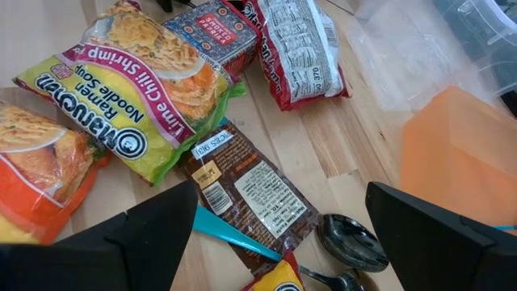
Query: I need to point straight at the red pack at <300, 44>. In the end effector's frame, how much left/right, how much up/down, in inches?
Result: In the gripper's own frame, pointing the fingers straight at the red pack at <300, 44> calls for a shift of 1.2 inches to the right and 2.4 inches up.
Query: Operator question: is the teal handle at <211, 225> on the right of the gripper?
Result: Nope.
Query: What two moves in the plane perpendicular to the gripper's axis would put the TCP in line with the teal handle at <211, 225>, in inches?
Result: Shift 1.9 inches to the left and 3.0 inches down.
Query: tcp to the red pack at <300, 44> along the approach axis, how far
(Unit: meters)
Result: About 0.185 meters, forward only.
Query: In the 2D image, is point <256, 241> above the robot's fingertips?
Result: Nope.
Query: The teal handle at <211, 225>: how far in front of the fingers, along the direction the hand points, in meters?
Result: Looks like 0.078 meters.
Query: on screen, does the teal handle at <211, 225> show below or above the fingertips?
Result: The teal handle at <211, 225> appears below the fingertips in the image.
